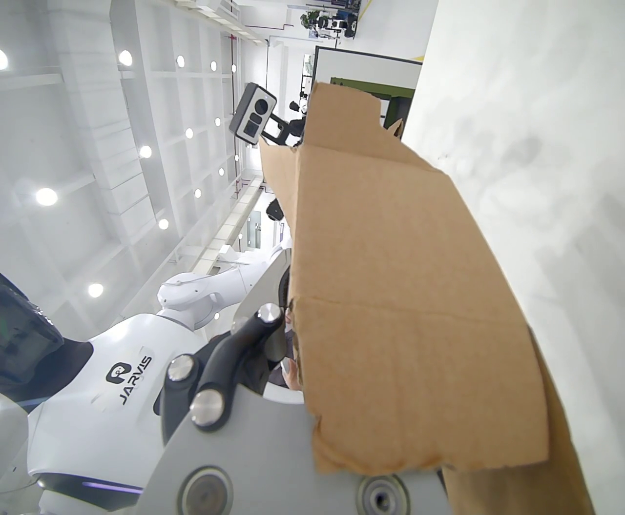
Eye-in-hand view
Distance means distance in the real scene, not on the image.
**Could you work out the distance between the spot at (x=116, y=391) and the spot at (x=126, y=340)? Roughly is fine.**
Roughly 0.1 m

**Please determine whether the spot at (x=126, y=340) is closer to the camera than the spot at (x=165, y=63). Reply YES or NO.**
YES

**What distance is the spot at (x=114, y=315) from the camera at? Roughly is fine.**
Roughly 4.1 m

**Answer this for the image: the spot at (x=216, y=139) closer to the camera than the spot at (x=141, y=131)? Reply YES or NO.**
NO

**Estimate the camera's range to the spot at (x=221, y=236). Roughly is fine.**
Roughly 6.4 m

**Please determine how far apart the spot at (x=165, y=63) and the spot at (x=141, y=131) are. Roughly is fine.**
Roughly 1.5 m

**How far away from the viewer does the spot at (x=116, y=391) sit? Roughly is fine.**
Roughly 0.3 m

